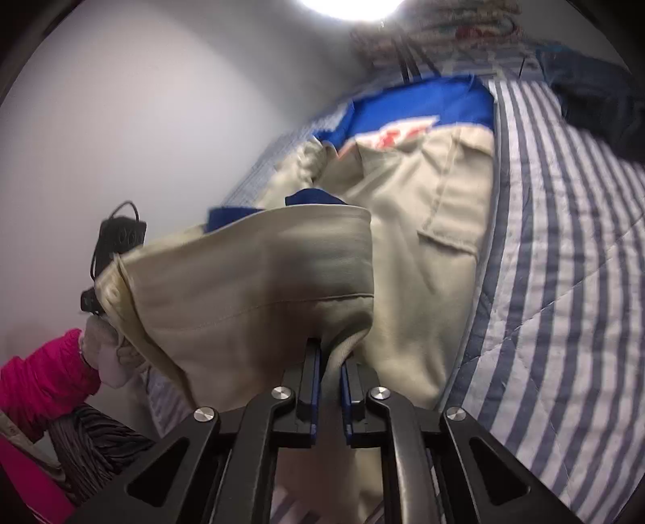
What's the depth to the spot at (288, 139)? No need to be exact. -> around 61 cm
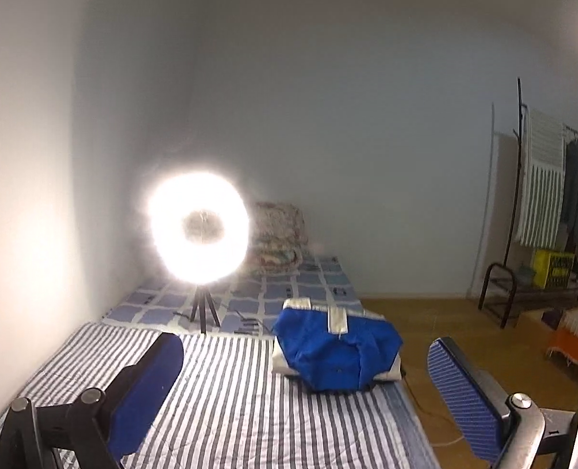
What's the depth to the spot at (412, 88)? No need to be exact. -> around 179 cm
